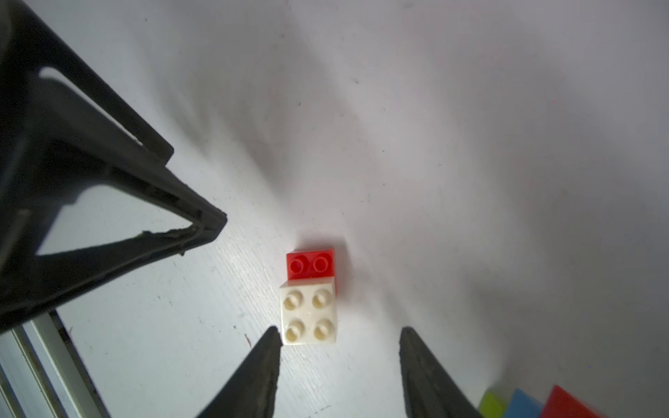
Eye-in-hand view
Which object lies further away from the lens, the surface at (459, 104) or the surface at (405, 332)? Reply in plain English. The surface at (459, 104), it's more distant.
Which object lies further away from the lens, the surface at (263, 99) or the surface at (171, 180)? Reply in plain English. The surface at (263, 99), it's more distant.
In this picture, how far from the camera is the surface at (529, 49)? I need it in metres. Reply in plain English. 0.175 metres, roughly.
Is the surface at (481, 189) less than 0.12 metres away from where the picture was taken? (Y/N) N
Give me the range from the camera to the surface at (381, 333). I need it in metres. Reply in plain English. Roughly 0.170 metres.
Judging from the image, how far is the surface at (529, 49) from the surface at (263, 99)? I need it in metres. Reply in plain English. 0.203 metres or so.
